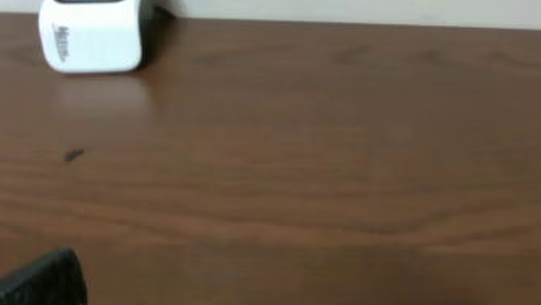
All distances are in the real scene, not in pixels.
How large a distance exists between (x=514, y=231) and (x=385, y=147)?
4.57 inches

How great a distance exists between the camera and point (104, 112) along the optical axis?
46.0cm

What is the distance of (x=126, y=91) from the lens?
487mm

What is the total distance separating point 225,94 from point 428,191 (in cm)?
20.6

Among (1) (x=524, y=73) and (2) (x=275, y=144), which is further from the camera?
(1) (x=524, y=73)

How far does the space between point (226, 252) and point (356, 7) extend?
36.0 cm

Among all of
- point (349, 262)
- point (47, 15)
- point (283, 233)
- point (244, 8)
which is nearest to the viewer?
point (349, 262)

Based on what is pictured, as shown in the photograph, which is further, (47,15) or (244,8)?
(244,8)

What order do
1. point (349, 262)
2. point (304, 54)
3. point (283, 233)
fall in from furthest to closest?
point (304, 54) > point (283, 233) > point (349, 262)

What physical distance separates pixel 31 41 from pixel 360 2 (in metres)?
0.36

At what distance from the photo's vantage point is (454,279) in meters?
0.30

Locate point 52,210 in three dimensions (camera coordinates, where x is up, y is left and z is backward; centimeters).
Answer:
(-3.7, 14.0, -36.6)

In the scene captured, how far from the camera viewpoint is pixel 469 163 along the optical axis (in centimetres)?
38.1

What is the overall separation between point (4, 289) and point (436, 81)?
1.481 feet

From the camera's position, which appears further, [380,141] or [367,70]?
[367,70]

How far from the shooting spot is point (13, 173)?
39.9 centimetres

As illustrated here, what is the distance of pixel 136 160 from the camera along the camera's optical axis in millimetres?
405

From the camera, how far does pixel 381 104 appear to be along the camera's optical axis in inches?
17.83

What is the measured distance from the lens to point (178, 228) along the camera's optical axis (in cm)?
34.5

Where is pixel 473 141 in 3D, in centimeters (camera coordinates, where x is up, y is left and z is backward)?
(0.8, -16.3, -40.3)

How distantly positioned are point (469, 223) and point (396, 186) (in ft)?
0.18

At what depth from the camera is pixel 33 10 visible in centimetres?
63.9

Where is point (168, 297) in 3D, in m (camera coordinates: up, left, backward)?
(-0.079, 0.054, -0.304)
